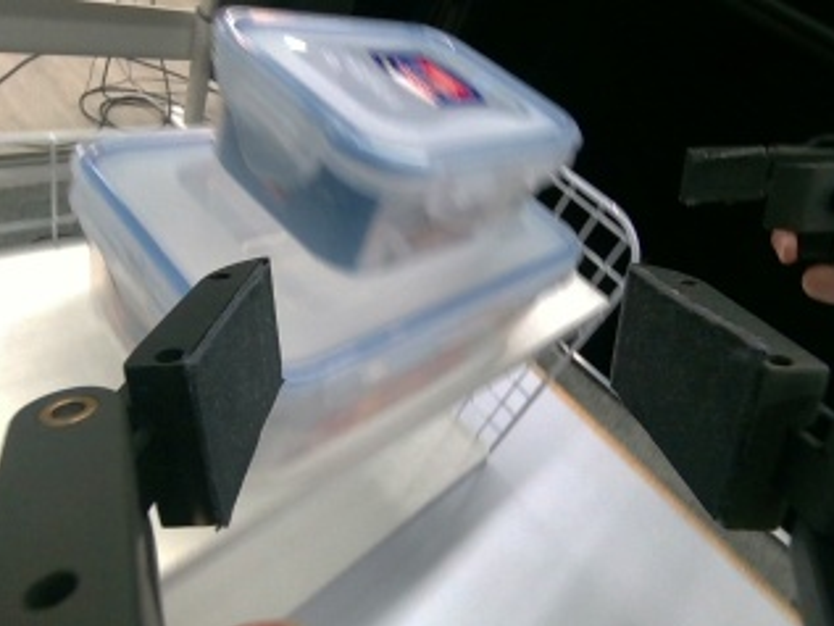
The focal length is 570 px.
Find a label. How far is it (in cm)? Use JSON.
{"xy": [427, 80], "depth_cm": 20.4}
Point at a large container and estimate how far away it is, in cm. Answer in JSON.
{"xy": [388, 138], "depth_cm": 15.9}
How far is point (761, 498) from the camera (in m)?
0.079
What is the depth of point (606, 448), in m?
0.589
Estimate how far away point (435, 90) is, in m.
0.198
